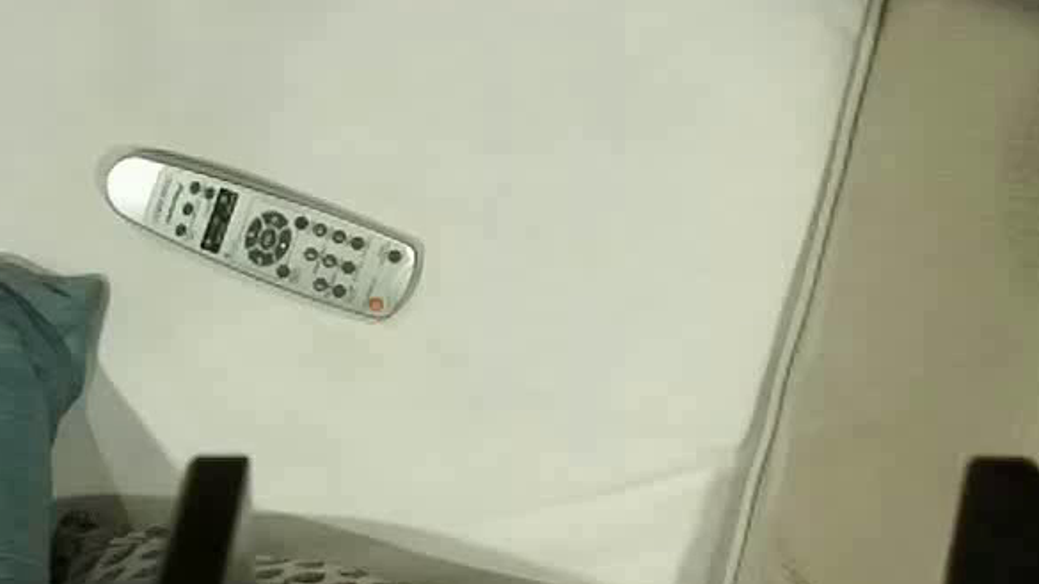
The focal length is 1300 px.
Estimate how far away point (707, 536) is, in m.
0.75
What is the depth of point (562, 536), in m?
0.75
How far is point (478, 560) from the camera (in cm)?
75.7
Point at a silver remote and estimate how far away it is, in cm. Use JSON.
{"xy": [313, 249], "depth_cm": 68.8}
